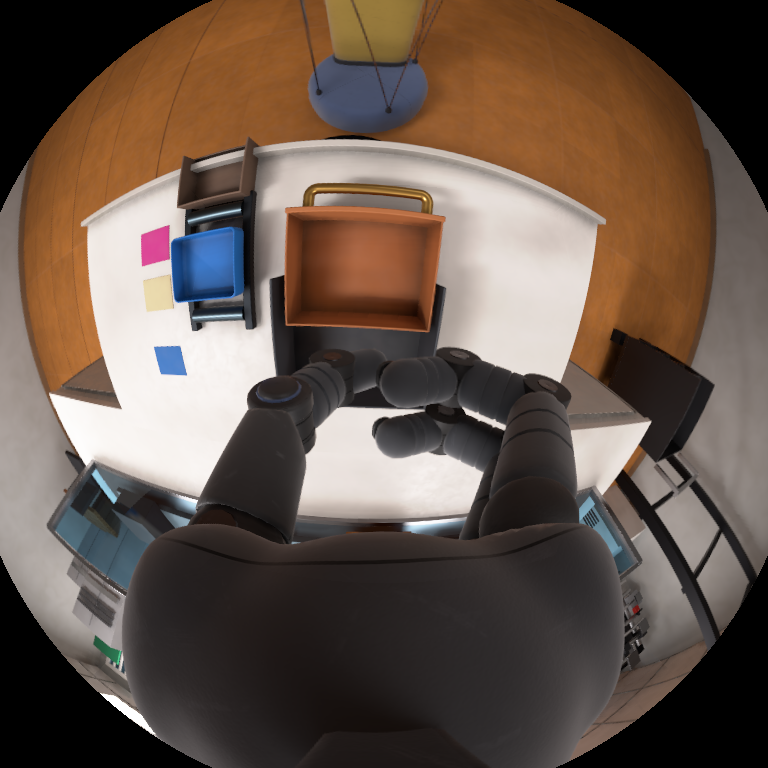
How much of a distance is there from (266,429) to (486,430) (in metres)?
0.093

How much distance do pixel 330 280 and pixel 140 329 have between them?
46.4 centimetres

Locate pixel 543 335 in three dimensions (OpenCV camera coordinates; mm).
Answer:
(330, -100, 447)

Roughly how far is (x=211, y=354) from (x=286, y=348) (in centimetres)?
19.2

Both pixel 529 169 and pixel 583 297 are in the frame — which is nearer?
pixel 583 297

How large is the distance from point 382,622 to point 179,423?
2.337 feet

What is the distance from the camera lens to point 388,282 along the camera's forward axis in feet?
1.240

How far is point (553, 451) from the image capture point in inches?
2.09

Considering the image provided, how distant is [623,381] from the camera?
123.8 centimetres

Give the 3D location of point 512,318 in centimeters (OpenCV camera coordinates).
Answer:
(24.3, -12.4, 42.7)

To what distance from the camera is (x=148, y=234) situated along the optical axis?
0.280 metres

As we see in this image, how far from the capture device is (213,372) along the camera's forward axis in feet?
1.442

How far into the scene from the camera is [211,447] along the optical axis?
0.536m

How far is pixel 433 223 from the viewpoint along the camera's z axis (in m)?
0.291

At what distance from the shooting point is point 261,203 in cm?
30.4

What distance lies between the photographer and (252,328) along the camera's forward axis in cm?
38.9

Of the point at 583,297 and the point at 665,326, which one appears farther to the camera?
the point at 665,326

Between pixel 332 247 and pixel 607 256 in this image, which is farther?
pixel 607 256

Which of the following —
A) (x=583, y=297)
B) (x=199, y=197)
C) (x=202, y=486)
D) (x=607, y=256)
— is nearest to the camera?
(x=199, y=197)

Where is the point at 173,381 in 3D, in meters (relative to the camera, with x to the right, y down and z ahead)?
(-0.482, -0.006, 0.440)

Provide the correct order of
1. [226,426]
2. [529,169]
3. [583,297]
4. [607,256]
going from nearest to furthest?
[583,297], [226,426], [529,169], [607,256]

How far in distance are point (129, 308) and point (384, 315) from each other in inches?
22.73

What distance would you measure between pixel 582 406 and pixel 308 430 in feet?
3.126
